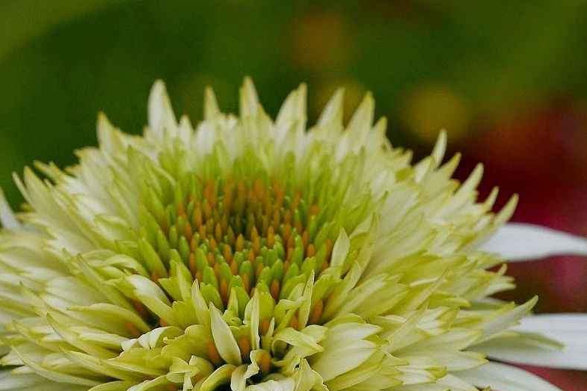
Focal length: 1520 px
Q1. From this photo, how wide is the dense central cone (mm)? Tell me briefly.
A1. I'd estimate 18 mm.

Q2. What's the range from the camera to the dense central cone (mm)? Tell me briefly.
A2. It's about 164 mm away.

